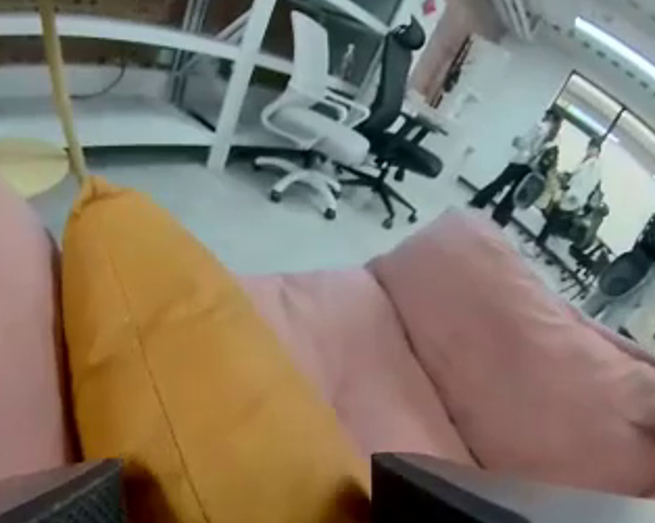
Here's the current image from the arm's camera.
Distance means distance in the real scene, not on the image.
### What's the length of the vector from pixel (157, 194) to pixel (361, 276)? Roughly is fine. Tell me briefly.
Approximately 1.1 meters.

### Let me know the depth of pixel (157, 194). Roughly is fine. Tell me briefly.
Depth: 1.2 meters.

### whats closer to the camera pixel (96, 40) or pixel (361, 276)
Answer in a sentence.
Pretty sure it's pixel (361, 276).

